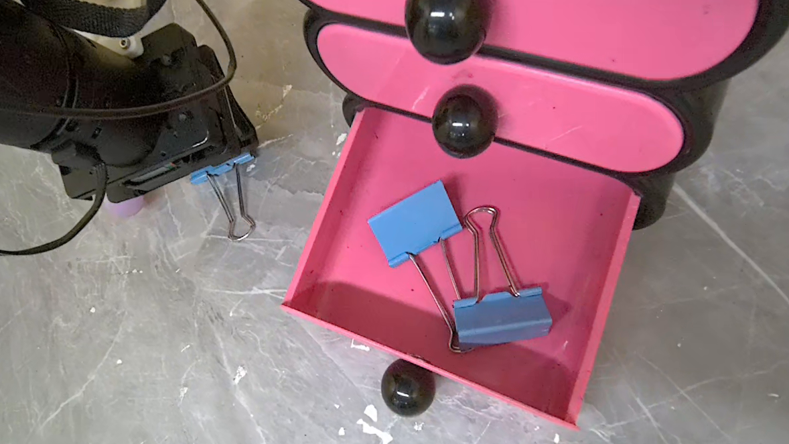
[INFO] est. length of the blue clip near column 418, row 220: 4.9 cm.
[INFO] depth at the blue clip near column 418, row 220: 27.9 cm.
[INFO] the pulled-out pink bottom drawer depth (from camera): 27.4 cm.
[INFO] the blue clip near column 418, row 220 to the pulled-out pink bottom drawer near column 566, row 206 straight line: 8.9 cm.
